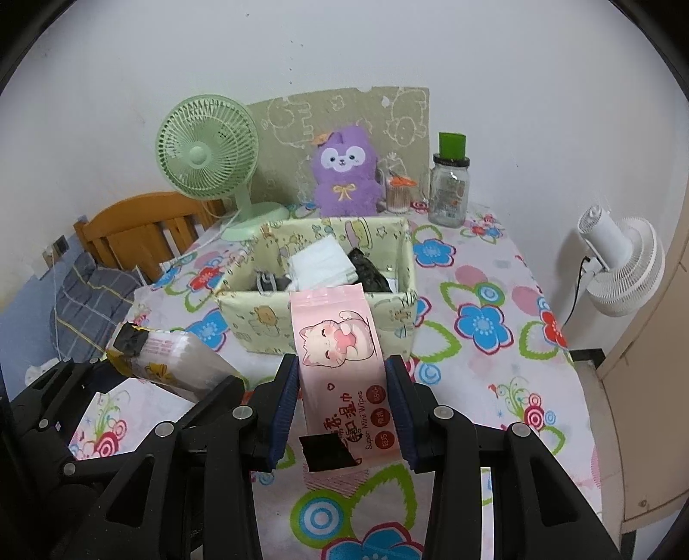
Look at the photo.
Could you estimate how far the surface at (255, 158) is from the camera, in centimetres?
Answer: 41.9
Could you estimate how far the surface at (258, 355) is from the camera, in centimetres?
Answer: 30.4
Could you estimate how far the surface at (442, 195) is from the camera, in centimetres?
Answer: 45.3
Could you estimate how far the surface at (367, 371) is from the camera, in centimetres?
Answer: 11.5
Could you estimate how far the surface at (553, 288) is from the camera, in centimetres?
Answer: 68.1
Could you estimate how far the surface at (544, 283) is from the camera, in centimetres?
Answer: 67.6
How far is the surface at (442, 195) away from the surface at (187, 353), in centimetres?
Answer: 48.7
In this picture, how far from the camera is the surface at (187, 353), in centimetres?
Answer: 9.8
